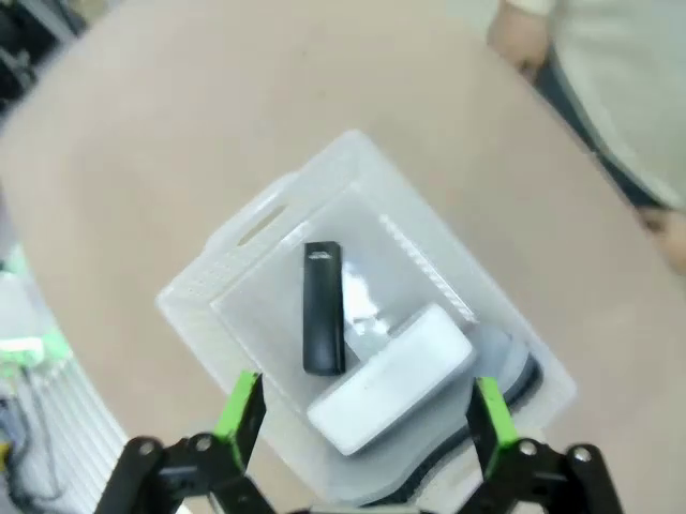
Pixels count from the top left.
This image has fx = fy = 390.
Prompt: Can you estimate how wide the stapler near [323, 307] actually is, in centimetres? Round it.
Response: 3

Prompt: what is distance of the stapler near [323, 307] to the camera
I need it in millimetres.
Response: 313

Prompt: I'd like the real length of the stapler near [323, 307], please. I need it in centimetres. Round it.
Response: 11

